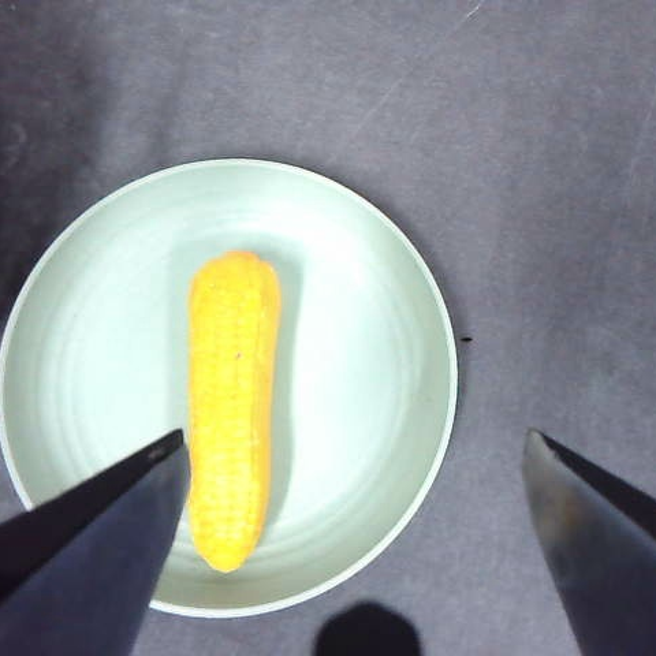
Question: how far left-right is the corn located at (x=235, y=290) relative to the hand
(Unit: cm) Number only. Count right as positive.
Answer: -5.2

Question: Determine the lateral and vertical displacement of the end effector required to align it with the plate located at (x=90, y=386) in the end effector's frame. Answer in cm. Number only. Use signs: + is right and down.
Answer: -12.4, 5.8

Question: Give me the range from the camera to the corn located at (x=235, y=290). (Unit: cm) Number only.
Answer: 26.3

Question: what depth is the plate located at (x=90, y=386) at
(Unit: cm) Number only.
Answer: 28.8

